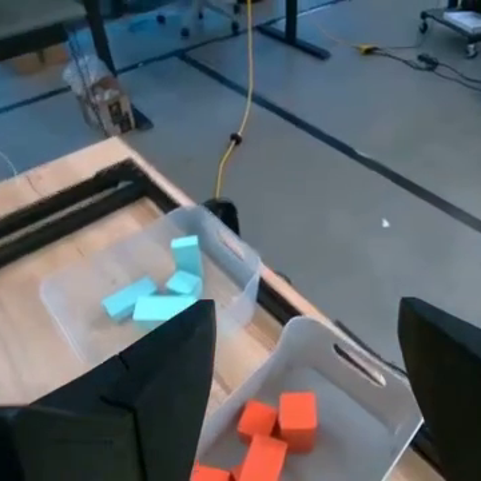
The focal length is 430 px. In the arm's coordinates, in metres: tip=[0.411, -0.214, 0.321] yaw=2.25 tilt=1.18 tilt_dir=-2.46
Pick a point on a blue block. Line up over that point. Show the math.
Blue block: at (119, 305)
Going straight down, the gripper lands: below the image
Offset right in the image ≈ -0.194 m
Offset up in the image ≈ 0.250 m
Image right, in the arm's axes = (cos(yaw), sin(yaw)) = (cos(2.25), sin(2.25)) = (-0.628, 0.778)
Image up, in the arm's axes = (-sin(yaw), cos(yaw)) = (-0.778, -0.628)
Move = offset right × image right + offset up × image up = -0.194 × (-0.628, 0.778) + 0.250 × (-0.778, -0.628) = (-0.073, -0.308) m
New position = tip + move = (0.411, -0.214) + (-0.073, -0.308) = (0.338, -0.522) m
Length of the move = √((-0.073)² + (-0.308)²) = 0.317 m
Lined up before the move (within 0.02 m)? 0.317 ≥ 0.02, so no
